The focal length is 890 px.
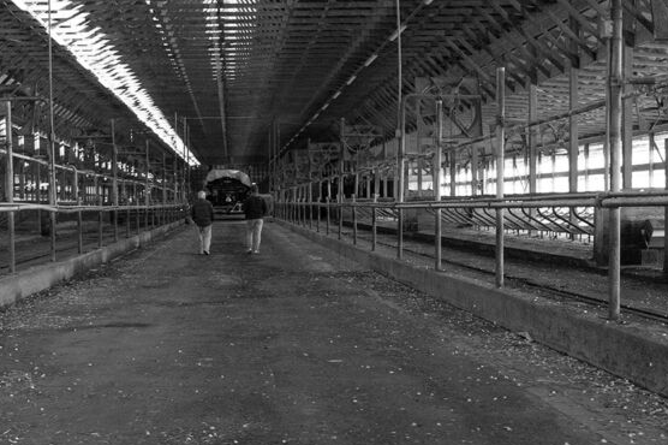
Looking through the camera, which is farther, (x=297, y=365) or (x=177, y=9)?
(x=177, y=9)

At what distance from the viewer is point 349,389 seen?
523 cm

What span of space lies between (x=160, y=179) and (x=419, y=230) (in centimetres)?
2432

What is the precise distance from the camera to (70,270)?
1360 cm

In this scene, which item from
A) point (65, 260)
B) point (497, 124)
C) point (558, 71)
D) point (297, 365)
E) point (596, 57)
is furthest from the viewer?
point (558, 71)

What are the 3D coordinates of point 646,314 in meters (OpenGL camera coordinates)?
(2.32, -0.70, -7.05)

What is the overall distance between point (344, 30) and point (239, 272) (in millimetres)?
15405

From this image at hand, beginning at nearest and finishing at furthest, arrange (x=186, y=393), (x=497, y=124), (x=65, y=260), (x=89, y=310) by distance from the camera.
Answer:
1. (x=186, y=393)
2. (x=89, y=310)
3. (x=497, y=124)
4. (x=65, y=260)

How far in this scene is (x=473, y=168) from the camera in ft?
76.9

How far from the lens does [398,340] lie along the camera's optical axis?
7.17m

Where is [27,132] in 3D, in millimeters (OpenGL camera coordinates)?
(-6552, 1916, -18465)

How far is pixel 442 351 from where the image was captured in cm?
669

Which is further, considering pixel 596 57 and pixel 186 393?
pixel 596 57

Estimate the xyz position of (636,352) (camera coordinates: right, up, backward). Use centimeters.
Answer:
(175, -77, -550)

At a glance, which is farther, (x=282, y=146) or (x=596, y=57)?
(x=282, y=146)

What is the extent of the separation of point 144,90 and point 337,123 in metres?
14.7

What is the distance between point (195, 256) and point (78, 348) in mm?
12930

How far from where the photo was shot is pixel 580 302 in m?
7.99

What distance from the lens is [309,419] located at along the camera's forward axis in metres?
4.47

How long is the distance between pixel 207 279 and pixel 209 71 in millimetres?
23463

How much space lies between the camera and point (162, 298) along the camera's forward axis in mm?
10309

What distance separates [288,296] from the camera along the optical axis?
10.6m

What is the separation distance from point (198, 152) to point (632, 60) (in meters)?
54.8
